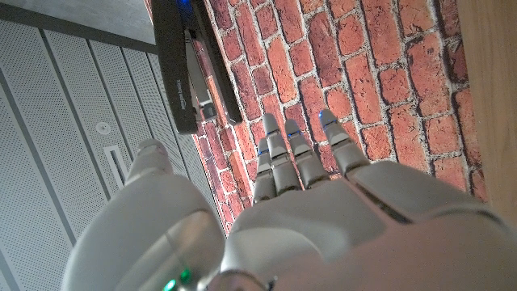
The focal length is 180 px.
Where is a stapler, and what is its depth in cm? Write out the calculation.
Pixel: (183, 31)
Edges: (161, 71), (221, 54)
Apparent span = √((221 − 161)² + (71 − 54)²) = 62 px
Physical span ≈ 5.7 cm
Distance from the camera = focal length × physical span ÷ apparent span = 180 × 5.7 ÷ 62 = 16.5 cm
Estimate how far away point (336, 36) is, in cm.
49.9
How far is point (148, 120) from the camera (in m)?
1.35
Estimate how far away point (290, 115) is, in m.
0.60
